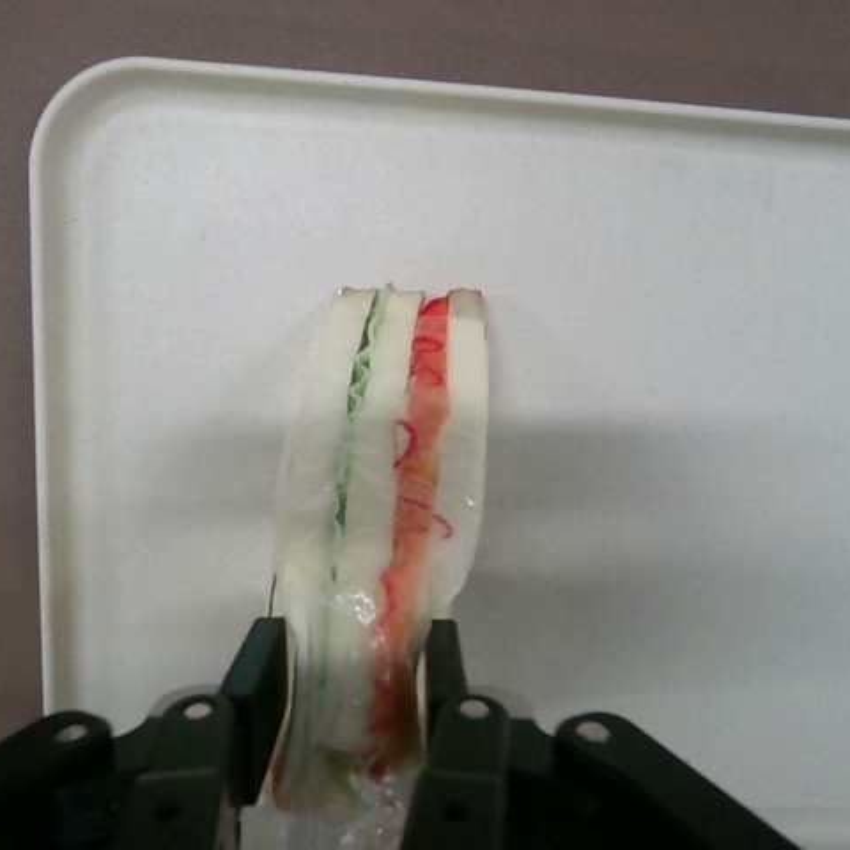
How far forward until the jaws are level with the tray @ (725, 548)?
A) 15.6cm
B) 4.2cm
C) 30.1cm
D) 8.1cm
D
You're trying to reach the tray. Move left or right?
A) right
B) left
A
